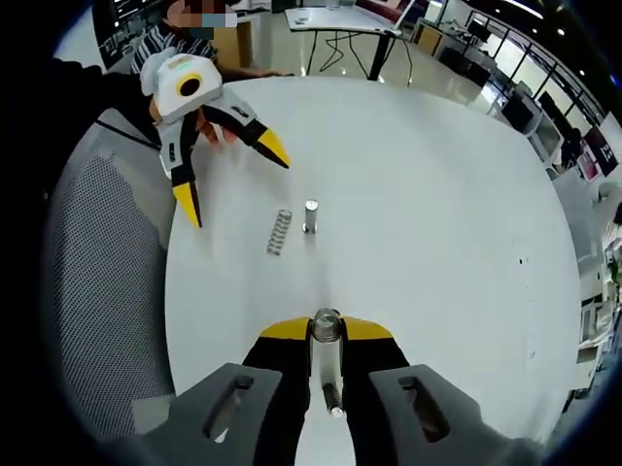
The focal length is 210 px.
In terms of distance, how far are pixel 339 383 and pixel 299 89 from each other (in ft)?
1.658

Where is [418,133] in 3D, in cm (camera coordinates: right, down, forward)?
(19.5, -19.1, 34.0)

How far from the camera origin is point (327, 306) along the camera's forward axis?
0.209m

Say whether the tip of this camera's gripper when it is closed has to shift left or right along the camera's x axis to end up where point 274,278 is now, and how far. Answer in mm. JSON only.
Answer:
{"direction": "left", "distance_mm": 52}

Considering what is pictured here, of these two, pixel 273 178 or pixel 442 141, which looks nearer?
pixel 273 178

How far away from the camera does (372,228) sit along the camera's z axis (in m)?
0.250

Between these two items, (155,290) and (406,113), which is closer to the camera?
(155,290)

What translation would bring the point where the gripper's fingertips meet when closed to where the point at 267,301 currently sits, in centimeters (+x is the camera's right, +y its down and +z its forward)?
(-5.8, 1.4, 8.0)

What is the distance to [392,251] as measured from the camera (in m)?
0.240

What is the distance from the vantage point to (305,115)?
32.7 centimetres

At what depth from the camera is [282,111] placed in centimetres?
32.9

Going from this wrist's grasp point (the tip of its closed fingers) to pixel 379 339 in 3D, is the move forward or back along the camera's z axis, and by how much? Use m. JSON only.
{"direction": "back", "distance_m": 0.045}

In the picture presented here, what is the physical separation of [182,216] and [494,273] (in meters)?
0.478

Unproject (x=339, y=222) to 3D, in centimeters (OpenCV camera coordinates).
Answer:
(2.5, -0.9, 24.9)

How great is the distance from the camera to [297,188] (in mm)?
263

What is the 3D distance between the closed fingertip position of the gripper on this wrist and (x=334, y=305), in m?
0.088

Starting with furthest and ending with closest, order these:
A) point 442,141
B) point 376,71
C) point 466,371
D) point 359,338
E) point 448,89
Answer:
point 448,89, point 376,71, point 442,141, point 466,371, point 359,338

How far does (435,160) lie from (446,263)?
19.1 cm

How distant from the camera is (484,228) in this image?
270mm

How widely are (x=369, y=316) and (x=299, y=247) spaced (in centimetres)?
11.0

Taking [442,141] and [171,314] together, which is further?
[442,141]

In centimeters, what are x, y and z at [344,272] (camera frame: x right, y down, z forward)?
(2.8, 4.7, 22.5)

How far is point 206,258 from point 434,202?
1.063ft

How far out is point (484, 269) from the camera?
24.1 centimetres

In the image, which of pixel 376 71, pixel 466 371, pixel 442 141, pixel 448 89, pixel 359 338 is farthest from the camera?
pixel 448 89

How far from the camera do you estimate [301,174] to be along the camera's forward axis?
0.272 m

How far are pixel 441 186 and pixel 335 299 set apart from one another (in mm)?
247
